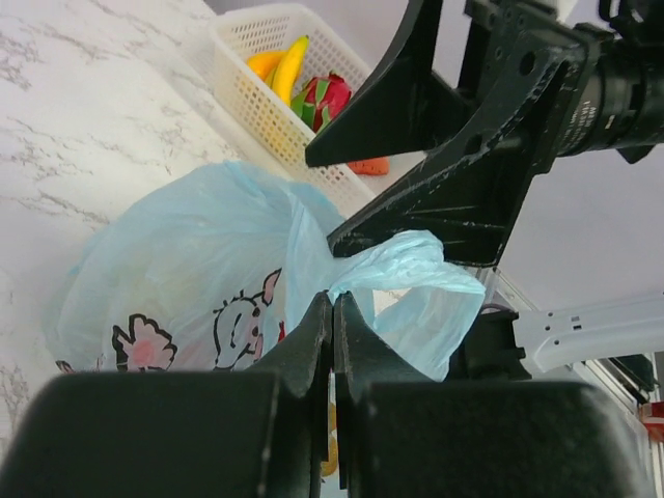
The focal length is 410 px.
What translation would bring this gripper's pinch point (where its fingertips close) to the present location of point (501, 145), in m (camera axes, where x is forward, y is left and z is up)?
(0.005, -0.064, 0.059)

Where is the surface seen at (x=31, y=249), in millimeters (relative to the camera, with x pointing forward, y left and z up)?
(382, 291, 1)

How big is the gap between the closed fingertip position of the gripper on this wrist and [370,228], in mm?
49

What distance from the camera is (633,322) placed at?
1.339ft

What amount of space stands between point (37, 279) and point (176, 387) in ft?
1.414

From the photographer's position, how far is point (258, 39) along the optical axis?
628mm

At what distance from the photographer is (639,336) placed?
40.2 cm

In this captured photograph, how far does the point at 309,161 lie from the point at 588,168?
55.0 cm

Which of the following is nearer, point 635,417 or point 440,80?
point 440,80

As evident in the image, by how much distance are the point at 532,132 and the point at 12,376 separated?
41.4cm

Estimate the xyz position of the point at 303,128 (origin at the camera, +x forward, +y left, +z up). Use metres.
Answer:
(0.516, 0.044, 0.155)

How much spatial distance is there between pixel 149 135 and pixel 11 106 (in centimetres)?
13.9

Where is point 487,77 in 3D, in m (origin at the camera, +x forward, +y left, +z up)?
(0.189, -0.070, 0.081)

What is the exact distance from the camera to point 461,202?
184 millimetres

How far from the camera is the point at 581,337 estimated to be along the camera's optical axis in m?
0.430

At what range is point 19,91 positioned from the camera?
0.448m

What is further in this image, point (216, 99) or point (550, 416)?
point (216, 99)

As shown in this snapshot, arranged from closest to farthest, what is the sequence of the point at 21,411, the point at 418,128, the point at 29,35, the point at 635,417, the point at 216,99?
the point at 418,128, the point at 21,411, the point at 29,35, the point at 216,99, the point at 635,417

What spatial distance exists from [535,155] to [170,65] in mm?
589

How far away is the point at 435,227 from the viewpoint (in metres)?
0.187

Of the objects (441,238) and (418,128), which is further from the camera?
(418,128)

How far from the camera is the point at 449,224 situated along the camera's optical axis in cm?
18.6

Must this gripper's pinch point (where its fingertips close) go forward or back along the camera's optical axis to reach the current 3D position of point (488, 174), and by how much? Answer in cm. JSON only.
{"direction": "forward", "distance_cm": 2.7}

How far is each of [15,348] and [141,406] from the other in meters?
0.408

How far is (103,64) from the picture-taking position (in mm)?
526

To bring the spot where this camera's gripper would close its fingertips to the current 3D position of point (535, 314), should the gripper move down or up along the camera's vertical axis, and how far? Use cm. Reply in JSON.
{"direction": "down", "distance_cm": 5.6}

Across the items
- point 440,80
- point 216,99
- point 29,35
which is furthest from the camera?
point 216,99
